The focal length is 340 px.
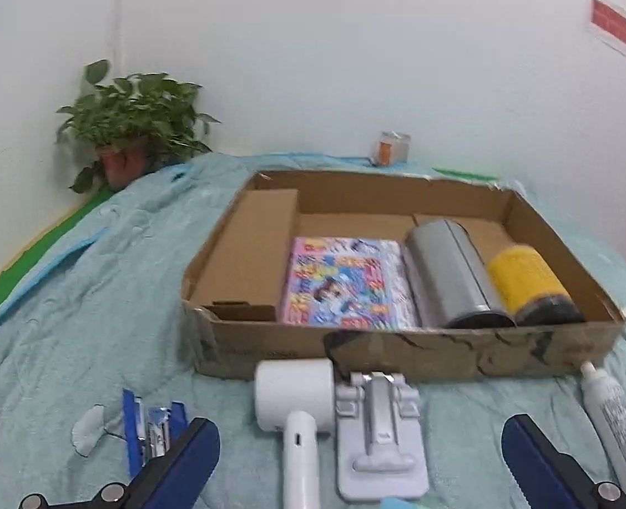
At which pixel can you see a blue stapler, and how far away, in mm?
(154, 428), 220 mm

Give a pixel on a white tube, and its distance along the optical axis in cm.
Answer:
(617, 428), 18.0 cm

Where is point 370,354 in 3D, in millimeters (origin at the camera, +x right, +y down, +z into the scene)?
(47, 81, 265)

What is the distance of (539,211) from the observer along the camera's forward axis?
2.440 ft

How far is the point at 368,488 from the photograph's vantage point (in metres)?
0.191

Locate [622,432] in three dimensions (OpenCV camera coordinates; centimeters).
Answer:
(26.7, 14.2, 17.3)

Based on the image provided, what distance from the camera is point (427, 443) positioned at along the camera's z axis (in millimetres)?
227

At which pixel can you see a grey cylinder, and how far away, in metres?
(450, 278), 0.291 metres

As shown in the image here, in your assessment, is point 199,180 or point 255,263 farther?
point 199,180

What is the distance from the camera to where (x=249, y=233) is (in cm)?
39.1

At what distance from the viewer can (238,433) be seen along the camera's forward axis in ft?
0.788

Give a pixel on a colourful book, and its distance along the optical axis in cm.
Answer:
[345, 283], 35.4 cm

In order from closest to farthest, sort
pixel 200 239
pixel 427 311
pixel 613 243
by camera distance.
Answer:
pixel 427 311
pixel 200 239
pixel 613 243

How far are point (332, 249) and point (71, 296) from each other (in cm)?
36.3

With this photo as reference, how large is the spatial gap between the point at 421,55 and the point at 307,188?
0.659 metres

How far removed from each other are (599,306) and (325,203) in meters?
0.445

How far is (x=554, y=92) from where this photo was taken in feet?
2.845

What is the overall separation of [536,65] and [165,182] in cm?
115.4

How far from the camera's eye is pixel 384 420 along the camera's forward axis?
0.229m

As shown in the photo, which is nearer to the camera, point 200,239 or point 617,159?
point 200,239

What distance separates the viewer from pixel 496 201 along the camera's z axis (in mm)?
544

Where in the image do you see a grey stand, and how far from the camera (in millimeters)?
(378, 433), 220 millimeters

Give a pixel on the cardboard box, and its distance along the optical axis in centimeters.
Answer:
(392, 356), 26.4 centimeters
